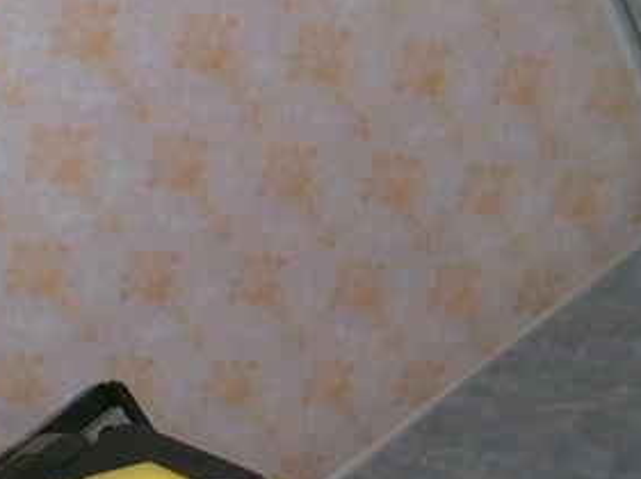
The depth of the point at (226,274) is 30.0 inches.
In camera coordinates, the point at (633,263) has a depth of 31.2 inches.
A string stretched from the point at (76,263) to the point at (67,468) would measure 23.0 inches.
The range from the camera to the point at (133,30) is 27.3 inches.
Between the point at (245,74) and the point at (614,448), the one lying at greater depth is the point at (245,74).
